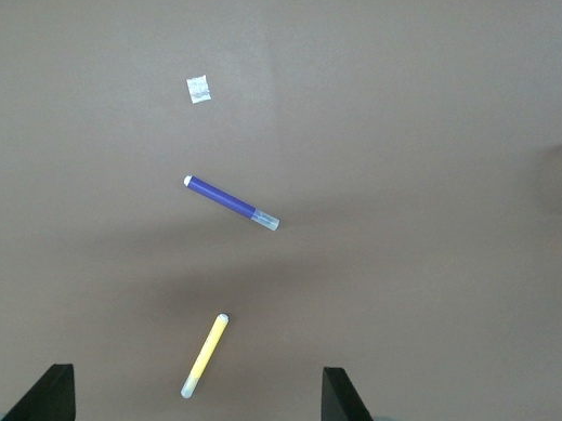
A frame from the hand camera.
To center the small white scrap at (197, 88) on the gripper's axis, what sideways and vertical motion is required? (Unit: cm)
left by 2.6 and up by 19.0
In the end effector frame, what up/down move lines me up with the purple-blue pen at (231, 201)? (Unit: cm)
up by 5.0
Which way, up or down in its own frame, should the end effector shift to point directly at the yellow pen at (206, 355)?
down
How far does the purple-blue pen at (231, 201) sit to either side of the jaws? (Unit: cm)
right by 1.6
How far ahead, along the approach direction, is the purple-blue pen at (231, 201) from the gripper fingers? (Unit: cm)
37.8
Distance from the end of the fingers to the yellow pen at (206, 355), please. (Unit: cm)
43.0
